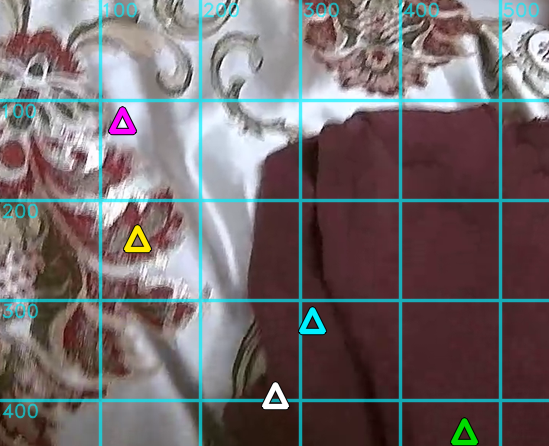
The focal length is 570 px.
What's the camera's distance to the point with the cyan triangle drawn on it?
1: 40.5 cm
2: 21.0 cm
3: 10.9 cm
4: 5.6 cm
2

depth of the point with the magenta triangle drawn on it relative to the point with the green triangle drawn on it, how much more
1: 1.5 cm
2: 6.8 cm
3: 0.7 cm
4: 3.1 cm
2

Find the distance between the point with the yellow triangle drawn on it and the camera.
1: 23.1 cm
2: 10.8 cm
1

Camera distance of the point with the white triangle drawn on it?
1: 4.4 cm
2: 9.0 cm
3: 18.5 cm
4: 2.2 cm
3

